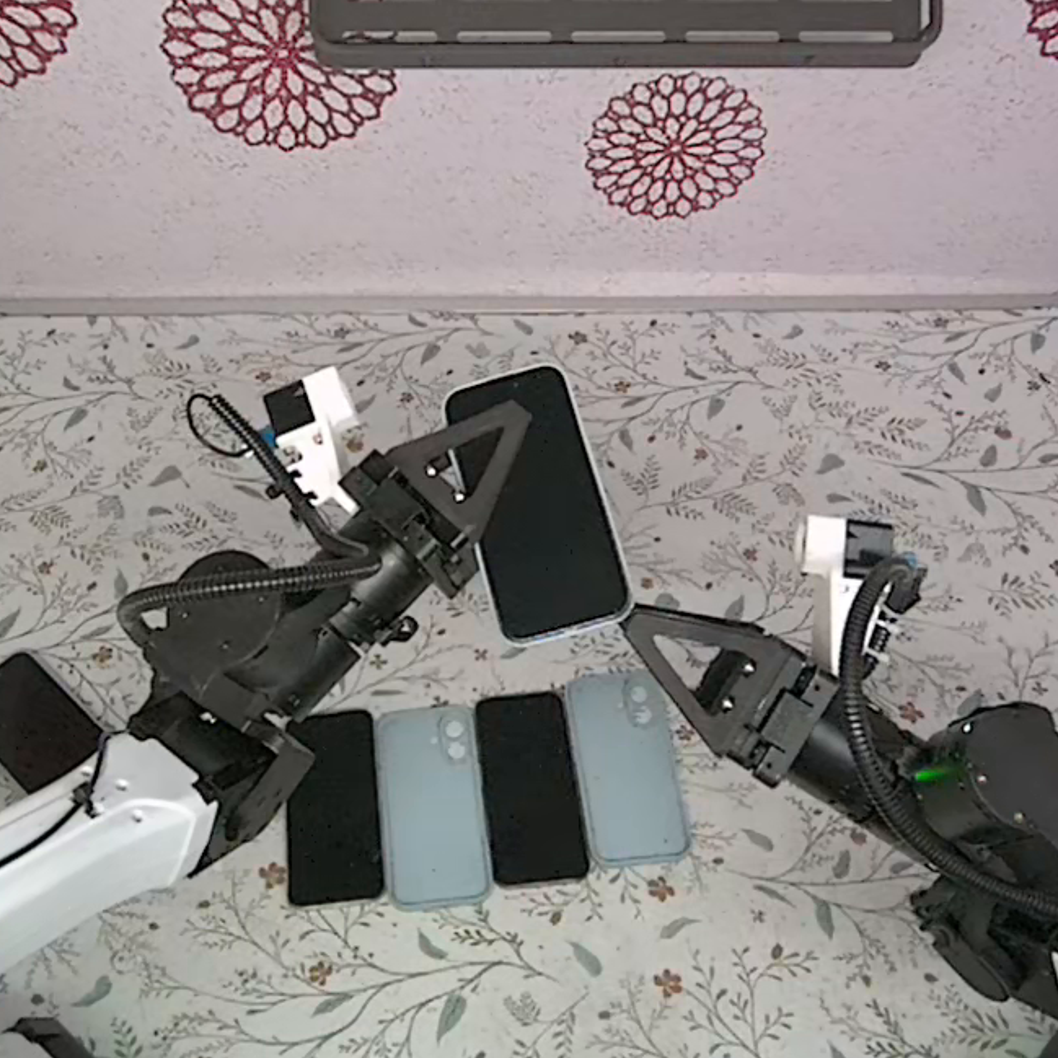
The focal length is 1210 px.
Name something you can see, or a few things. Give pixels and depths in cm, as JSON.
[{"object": "black phone", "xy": [537, 820], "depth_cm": 88.9}]
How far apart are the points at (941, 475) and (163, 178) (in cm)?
77.7
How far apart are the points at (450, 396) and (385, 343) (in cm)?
53.7
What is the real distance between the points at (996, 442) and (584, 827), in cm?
55.1
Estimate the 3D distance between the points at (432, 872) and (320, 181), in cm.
63.7
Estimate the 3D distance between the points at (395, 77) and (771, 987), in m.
0.786
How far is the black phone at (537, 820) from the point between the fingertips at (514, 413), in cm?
36.4
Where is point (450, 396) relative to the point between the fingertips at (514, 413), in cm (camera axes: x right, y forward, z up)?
-3.6, 0.0, 0.9
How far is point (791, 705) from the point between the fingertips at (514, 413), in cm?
21.3
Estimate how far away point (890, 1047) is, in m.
0.809
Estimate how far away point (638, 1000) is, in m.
0.826
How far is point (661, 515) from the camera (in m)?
1.085
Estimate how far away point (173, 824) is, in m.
0.567
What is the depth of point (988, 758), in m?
0.565
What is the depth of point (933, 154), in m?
1.149
